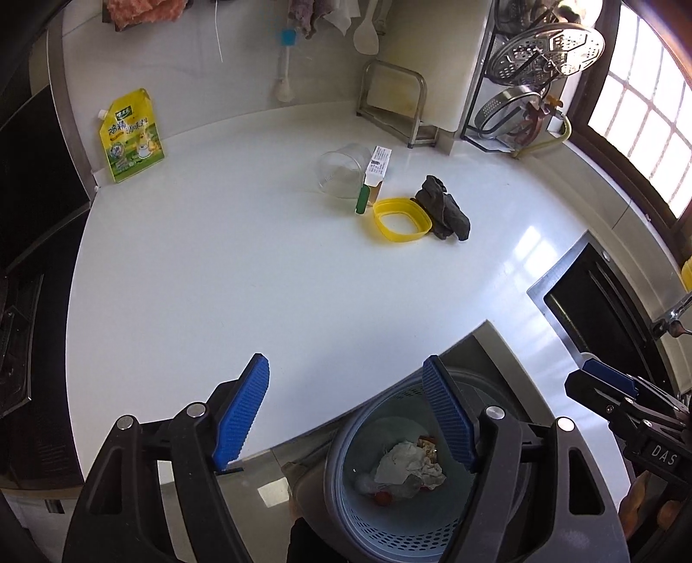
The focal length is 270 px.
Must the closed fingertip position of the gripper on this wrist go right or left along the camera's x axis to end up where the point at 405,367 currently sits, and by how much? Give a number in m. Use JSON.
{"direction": "right", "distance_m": 0.055}

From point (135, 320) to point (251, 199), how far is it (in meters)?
0.224

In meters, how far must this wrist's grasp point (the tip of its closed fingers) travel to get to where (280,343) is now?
0.119

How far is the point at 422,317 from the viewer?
264 mm

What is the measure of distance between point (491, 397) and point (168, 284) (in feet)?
1.386

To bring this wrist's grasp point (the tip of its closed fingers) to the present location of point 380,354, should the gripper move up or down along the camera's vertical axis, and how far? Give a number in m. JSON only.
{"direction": "down", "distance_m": 0.025}

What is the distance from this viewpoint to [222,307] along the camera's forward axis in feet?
0.807

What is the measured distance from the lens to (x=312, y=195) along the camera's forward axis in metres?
0.359

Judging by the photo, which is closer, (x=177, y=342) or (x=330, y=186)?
(x=177, y=342)

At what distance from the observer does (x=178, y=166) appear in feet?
1.293

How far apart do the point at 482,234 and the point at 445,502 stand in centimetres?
46.0

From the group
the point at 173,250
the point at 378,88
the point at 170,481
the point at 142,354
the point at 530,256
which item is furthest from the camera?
the point at 378,88

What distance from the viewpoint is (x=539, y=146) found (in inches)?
20.03

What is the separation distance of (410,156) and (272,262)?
36.9cm

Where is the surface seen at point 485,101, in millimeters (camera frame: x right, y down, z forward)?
(292, -394, 392)

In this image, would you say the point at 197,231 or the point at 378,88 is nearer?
the point at 197,231

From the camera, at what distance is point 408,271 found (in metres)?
0.297

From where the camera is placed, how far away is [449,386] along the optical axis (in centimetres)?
9.0

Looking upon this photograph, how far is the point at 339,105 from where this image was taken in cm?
55.8

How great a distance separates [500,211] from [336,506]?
19.88 inches

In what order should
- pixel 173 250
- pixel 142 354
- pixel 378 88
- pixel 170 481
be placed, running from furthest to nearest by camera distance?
pixel 378 88, pixel 173 250, pixel 142 354, pixel 170 481

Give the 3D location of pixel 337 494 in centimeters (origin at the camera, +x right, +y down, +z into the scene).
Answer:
(-0.9, 21.3, 21.5)

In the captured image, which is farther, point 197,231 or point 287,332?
point 197,231

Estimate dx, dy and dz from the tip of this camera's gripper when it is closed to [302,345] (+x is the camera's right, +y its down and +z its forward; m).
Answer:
(-0.039, 0.016, 0.104)

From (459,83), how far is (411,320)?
0.427 meters

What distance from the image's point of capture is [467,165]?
1.618 ft

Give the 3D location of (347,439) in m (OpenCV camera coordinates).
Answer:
(0.001, 0.158, 0.248)
